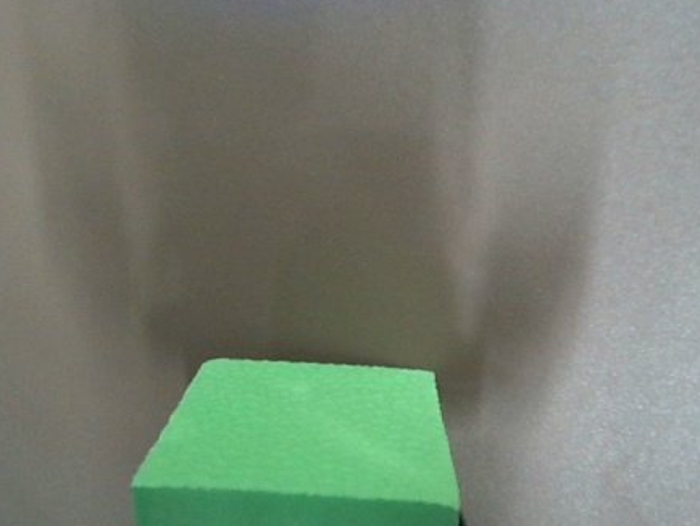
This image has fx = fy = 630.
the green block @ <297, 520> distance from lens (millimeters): 111
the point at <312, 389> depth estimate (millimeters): 146
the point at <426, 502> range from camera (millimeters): 108
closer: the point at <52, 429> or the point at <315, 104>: point at <315, 104>
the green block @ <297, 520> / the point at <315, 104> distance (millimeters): 96
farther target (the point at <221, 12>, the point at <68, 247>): point at <68, 247>
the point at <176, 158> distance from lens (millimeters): 168
